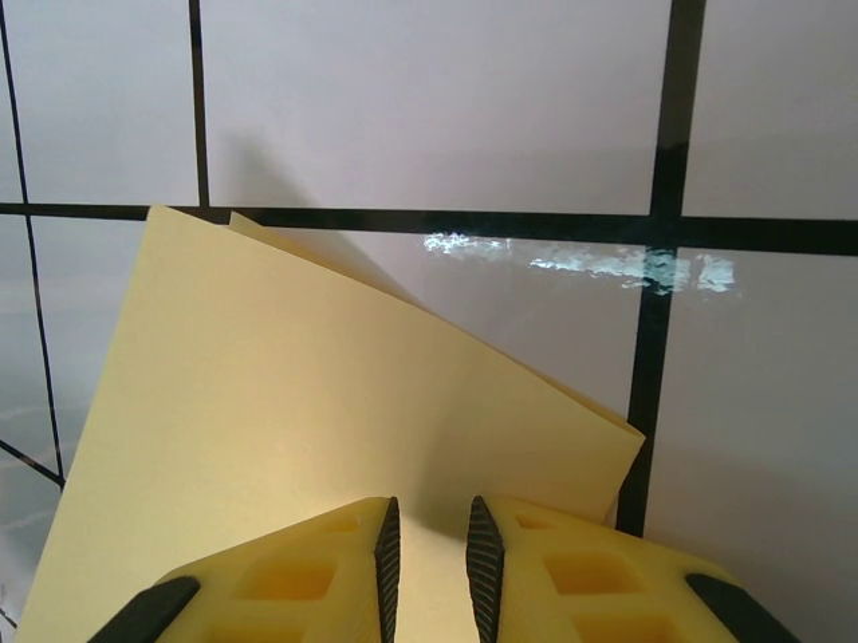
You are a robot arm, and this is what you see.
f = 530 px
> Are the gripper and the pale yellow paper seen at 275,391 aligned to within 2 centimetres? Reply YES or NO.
NO
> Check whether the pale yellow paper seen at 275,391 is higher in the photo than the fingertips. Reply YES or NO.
YES
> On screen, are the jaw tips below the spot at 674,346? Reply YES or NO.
YES
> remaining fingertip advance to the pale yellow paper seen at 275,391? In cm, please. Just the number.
2.5
